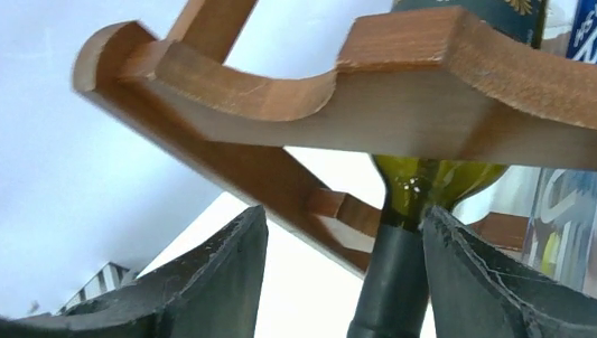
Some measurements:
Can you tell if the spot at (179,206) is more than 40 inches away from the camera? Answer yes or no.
No
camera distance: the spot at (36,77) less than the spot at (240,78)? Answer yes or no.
No
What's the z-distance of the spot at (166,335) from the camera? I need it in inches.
2.7
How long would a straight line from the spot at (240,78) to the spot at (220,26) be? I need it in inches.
2.3
